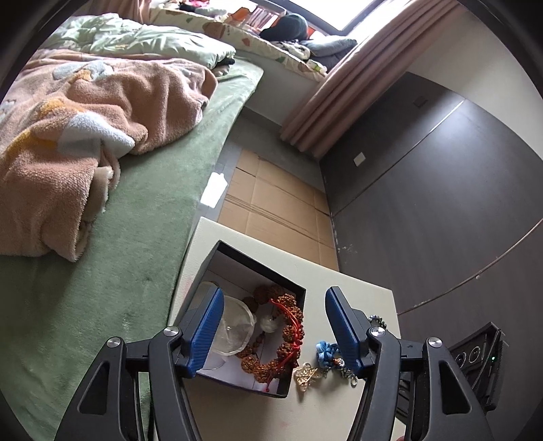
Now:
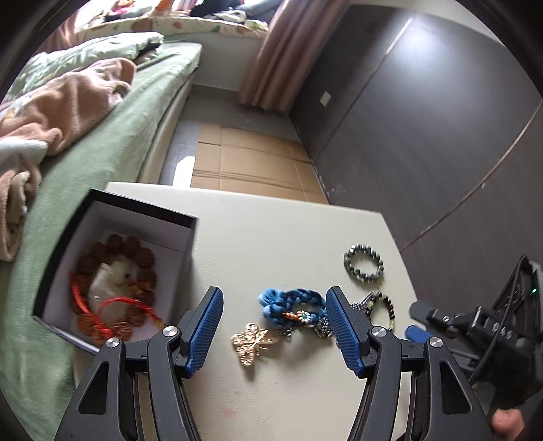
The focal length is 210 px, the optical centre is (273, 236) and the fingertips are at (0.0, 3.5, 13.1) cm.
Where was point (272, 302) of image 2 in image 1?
[325, 350]
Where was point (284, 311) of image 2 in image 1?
[332, 357]
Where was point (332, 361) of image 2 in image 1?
[347, 395]
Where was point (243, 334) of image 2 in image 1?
[302, 370]
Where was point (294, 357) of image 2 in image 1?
[326, 389]
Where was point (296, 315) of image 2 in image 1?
[338, 361]
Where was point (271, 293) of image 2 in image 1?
[324, 344]
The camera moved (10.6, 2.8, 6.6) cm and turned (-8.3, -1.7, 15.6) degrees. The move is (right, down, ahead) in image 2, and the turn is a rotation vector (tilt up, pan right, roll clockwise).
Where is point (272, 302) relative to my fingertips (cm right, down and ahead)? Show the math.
Same point in image 1: (325, 350)
Lens distortion: too large to triangulate
Estimated depth ≈ 18.1 cm
Right of the camera ≈ -0.1 cm
Down from the camera ≈ 6.0 cm
From the fingertips = (right, down, depth) - fingertips = (-0.1, 6.0, 18.1) - (0.0, 3.5, 13.1) = (-0.1, 2.5, 5.0) cm
Between the fingers? no
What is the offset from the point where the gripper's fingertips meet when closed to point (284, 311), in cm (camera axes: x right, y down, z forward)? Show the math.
Same point in image 1: (332, 357)
Lens distortion: too large to triangulate
Estimated depth ≈ 17.2 cm
Right of the camera ≈ 0.9 cm
Down from the camera ≈ 6.5 cm
From the fingertips = (right, down, depth) - fingertips = (0.9, 6.5, 17.2) - (0.0, 3.5, 13.1) = (0.9, 3.0, 4.1) cm
Between the fingers? no
